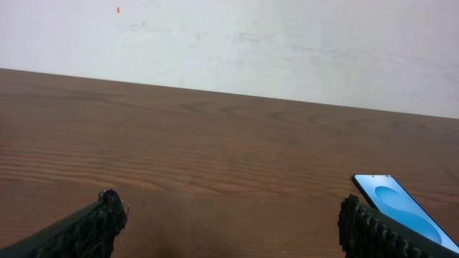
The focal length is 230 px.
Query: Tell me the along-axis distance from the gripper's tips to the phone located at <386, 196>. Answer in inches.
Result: 7.6 inches
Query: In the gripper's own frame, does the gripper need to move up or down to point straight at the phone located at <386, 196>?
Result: down
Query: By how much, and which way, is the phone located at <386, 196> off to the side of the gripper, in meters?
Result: 0.229 meters right
